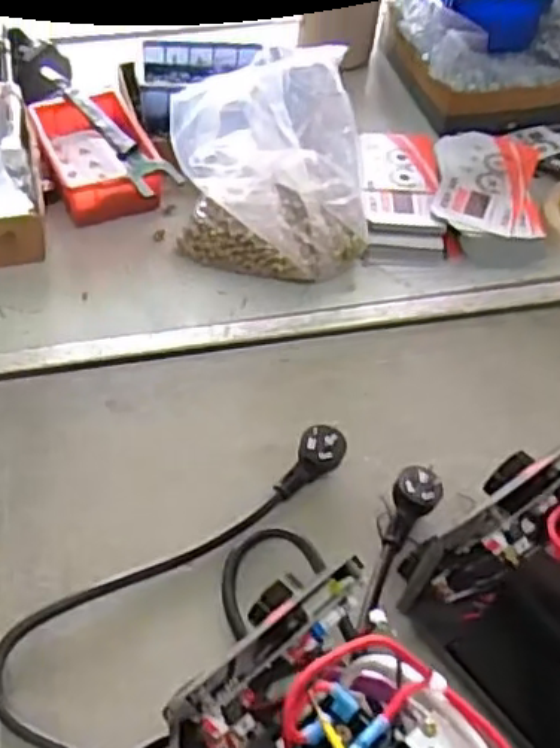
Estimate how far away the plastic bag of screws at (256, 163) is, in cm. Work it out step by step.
Edges: (267, 47), (267, 278)
Real size ≈ 21.0 cm
Size in the image = 278 - 47 = 231 px
Focal length ≈ 850 px
Depth = focal length · real size / size in the image = 850 · 21.0 / 231 = 77.3 cm
